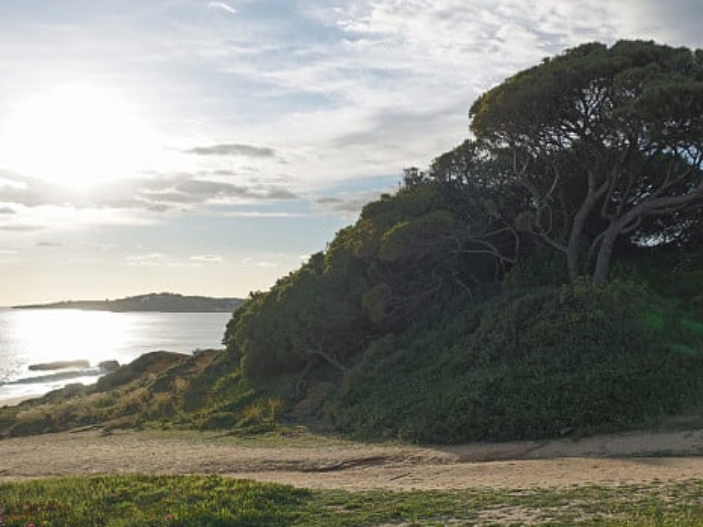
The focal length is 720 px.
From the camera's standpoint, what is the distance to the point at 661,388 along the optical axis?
15.4m

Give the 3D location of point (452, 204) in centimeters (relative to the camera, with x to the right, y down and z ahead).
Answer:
(381, -221, 2691)

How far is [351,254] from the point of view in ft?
86.1

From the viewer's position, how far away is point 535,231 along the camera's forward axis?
2577 cm

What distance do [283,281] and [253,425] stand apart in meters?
9.21

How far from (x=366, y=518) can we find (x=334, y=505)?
1114 millimetres

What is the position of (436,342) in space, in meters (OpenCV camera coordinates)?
(2.62, 2.42, 22.26)

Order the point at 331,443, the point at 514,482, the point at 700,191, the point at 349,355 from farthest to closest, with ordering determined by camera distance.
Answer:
1. the point at 349,355
2. the point at 700,191
3. the point at 331,443
4. the point at 514,482

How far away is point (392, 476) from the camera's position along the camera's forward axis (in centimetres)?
1329

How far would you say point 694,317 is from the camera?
19756 millimetres

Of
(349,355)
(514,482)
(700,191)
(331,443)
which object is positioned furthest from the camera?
(349,355)

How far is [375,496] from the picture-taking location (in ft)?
35.5

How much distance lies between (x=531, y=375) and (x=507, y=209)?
35.9 ft

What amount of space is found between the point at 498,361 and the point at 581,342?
2.23m

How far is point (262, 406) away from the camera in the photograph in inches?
945

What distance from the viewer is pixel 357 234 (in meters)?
26.3

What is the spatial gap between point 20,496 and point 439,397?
950 centimetres

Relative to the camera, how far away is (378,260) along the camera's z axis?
25.4 metres

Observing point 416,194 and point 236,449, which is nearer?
point 236,449

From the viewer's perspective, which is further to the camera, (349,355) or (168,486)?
(349,355)

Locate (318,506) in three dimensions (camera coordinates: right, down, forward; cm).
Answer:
(-46, 345, 1035)

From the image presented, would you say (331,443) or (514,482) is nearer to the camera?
(514,482)

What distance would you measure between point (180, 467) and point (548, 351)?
29.7 ft
